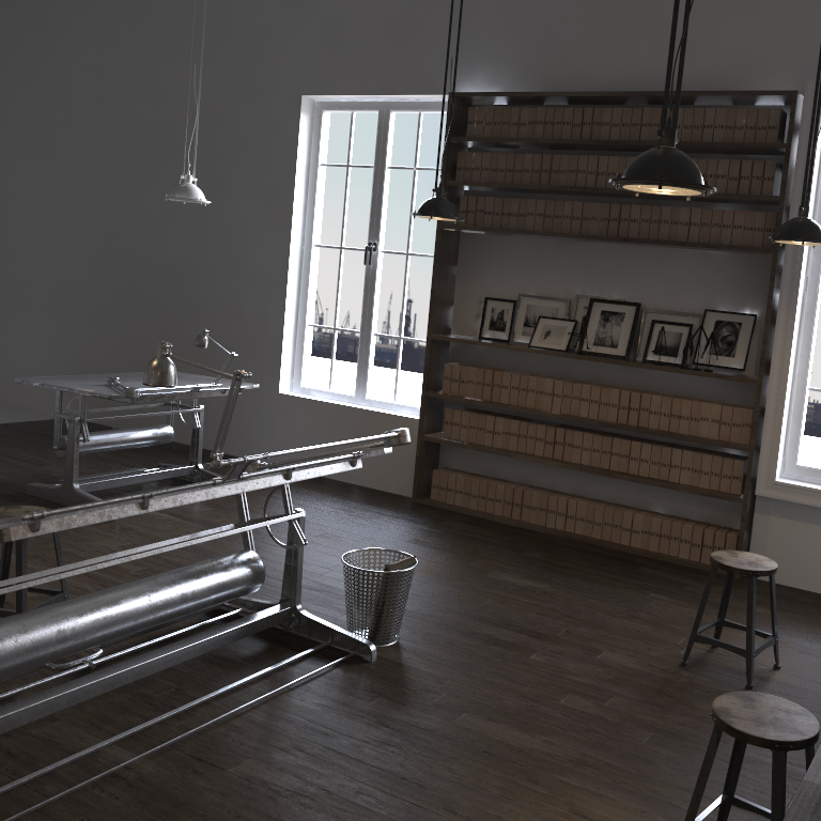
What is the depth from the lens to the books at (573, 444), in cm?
658.9
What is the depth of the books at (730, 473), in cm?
607.4
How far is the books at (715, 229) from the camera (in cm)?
606.0
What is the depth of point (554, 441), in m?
6.62
